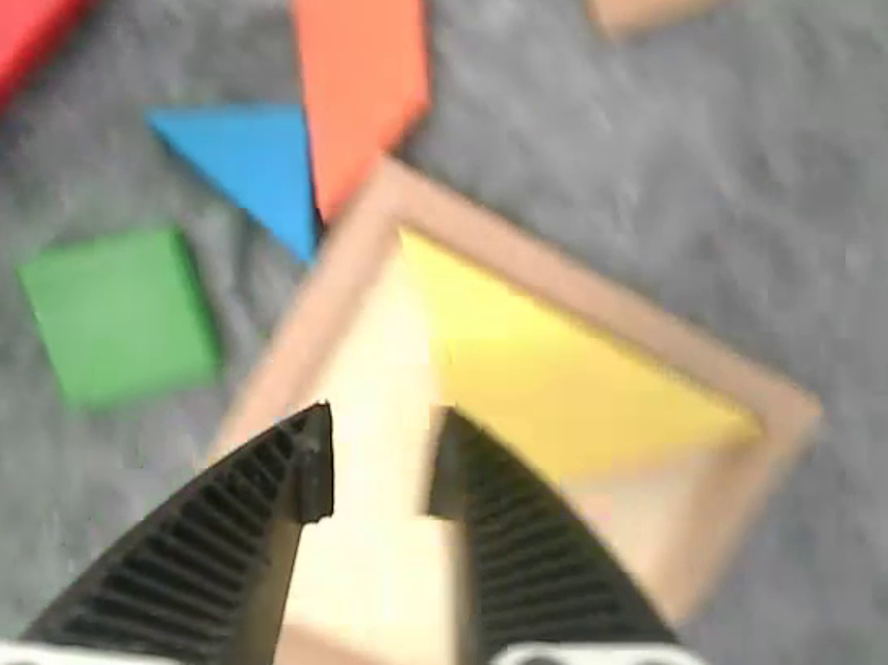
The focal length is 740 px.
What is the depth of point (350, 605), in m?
0.19
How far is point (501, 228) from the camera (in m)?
0.17
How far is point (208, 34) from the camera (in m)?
0.16
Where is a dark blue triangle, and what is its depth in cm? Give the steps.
Pixel: (249, 150)
Edges: (223, 193), (299, 105)
Size in pixels = sqrt((299 - 223)^2 + (193 - 105)^2) = 116 px
Actual size ≈ 2.6 cm
Depth = focal length * actual size / size in pixels = 740 * 2.6 / 116 = 16.6 cm
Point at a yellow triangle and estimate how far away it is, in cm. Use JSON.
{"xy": [584, 405], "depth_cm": 16.8}
